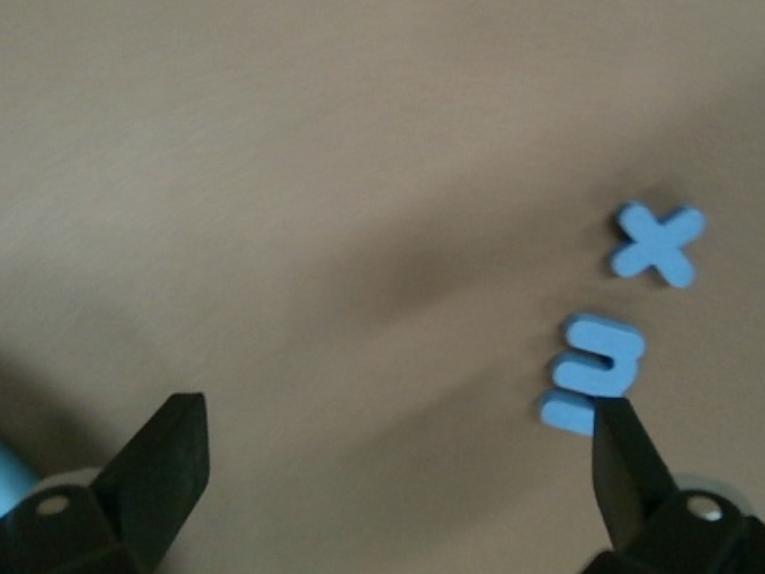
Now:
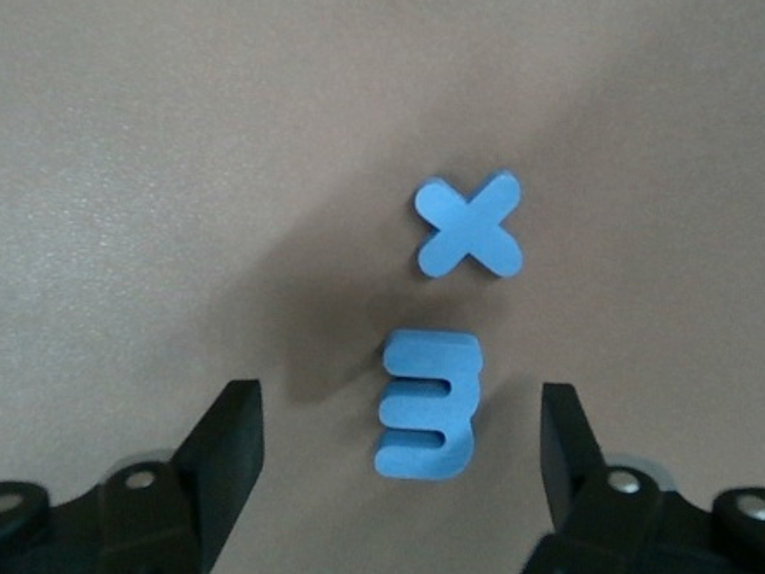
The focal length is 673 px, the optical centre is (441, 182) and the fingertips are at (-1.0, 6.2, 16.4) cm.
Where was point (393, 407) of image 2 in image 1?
[566, 371]
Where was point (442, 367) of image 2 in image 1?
[611, 347]
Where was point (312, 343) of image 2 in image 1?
[507, 310]
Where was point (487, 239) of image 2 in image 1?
[668, 256]
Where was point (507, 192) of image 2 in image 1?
[693, 223]
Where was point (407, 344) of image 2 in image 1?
[587, 325]
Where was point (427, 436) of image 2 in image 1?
[586, 399]
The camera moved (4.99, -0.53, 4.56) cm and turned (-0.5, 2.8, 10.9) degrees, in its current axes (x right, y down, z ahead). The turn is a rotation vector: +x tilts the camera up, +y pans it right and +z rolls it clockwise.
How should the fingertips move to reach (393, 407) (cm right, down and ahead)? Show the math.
Same point in image 1: (566, 371)
Lens distortion: small
Without the rotation = (566, 371) rotated by (0.5, -2.8, -10.9) degrees = (565, 339)
Disparity in x = 565 - 393 = 172 px
Pixels from centre = 565 - 441 = 124 px
Depth = (focal length · move right - pixels from centre · move ahead) / disparity = (673 · 4.99 - 124 · 4.56) / 172 = (3358.27 - 565.44) / 172 = 2792.83 / 172 = 16.2 cm
Right of the camera = (x - centre x) · depth / focal length = (393 - 441) · 16.2 / 673 = -1.2 cm
Down from the camera = (y - centre y) · depth / focal length = (407 - 182) · 16.2 / 673 = 5.4 cm
From the fingertips = (right, down, depth) - fingertips = (-1.2, 5.4, 16.2) - (-1.0, 6.2, 16.4) = (-0.2, -0.8, -0.2) cm
Between the fingers? yes
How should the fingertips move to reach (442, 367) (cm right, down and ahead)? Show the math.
Same point in image 1: (611, 347)
Lens distortion: small
Without the rotation = (611, 347) rotated by (0.5, -2.8, -10.9) degrees = (603, 307)
Disparity in x = 603 - 442 = 161 px
Pixels from centre = 603 - 441 = 162 px
Depth = (focal length · move right - pixels from centre · move ahead) / disparity = (673 · 4.99 - 162 · 4.56) / 161 = (3358.27 - 738.72) / 161 = 2619.55 / 161 = 16.3 cm
Right of the camera = (x - centre x) · depth / focal length = (442 - 441) · 16.3 / 673 = 0.0 cm
Down from the camera = (y - centre y) · depth / focal length = (367 - 182) · 16.3 / 673 = 4.5 cm
From the fingertips = (right, down, depth) - fingertips = (0.0, 4.5, 16.3) - (-1.0, 6.2, 16.4) = (1.0, -1.7, -0.1) cm
Between the fingers? maybe
